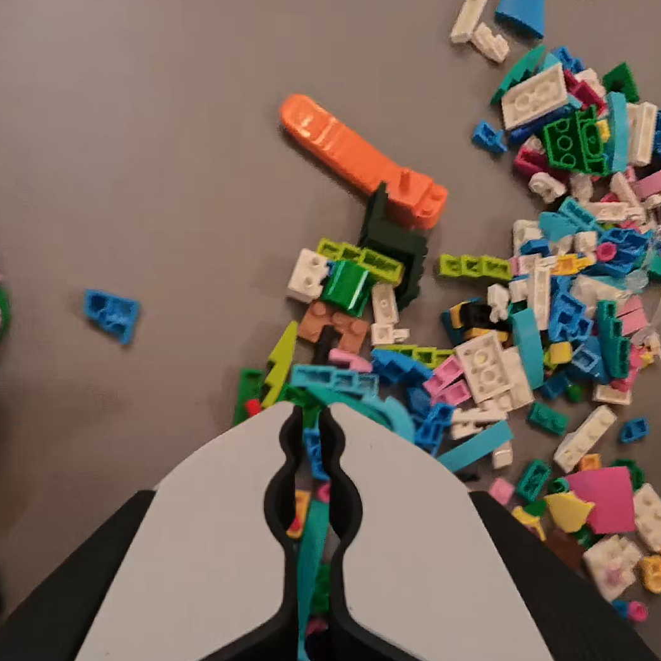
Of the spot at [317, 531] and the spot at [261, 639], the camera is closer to the spot at [261, 639].
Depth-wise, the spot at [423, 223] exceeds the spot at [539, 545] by 13.4 centimetres.
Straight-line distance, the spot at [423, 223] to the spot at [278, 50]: 9.1 centimetres.
